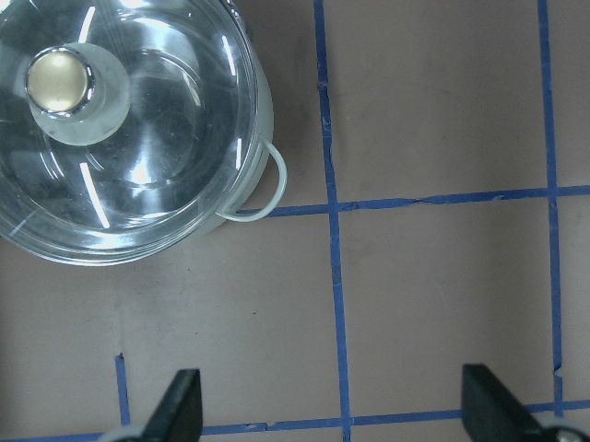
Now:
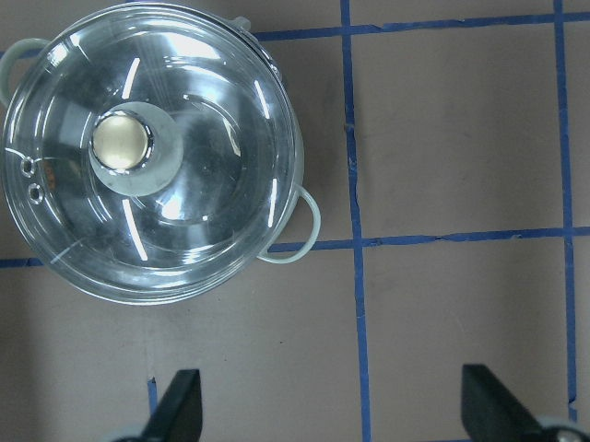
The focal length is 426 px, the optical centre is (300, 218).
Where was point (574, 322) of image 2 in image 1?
[559, 287]
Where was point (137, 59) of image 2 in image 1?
[92, 8]
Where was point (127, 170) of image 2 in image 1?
[66, 113]
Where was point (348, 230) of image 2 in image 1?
[323, 194]
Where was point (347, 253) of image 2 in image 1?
[322, 218]
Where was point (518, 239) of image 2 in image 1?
[501, 201]
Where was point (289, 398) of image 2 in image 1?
[264, 371]
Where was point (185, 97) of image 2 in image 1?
[145, 52]
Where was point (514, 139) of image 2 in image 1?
[496, 96]
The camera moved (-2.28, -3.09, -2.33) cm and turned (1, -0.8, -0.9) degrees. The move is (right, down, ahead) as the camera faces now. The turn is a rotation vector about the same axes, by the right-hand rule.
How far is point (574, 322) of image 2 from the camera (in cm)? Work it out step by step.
In image 1: (559, 287)
Lens distortion: small
Without the rotation = (559, 287) rotated by (-1, 0.8, 0.9) degrees = (567, 299)
Parallax in y = 299 - 322 = -23 px
Pixels from centre = 299 - 218 = 81 px
Depth = (focal length · move down - pixels from centre · move ahead) / parallax = (426 · (-3.09) - 81 · (-2.33)) / (-23) = (-1316.34 - (-188.73)) / (-23) = -1127.61 / (-23) = 49.0 cm
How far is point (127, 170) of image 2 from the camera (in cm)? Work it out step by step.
In image 1: (66, 113)
Lens distortion: small
Without the rotation = (66, 113) rotated by (-1, 0.8, 0.9) degrees = (76, 118)
Parallax in y = 118 - 170 = -52 px
Pixels from centre = 118 - 218 = -100 px
Depth = (focal length · move down - pixels from centre · move ahead) / parallax = (426 · (-3.09) - (-100) · (-2.33)) / (-52) = (-1316.34 - 233) / (-52) = -1549.34 / (-52) = 29.8 cm
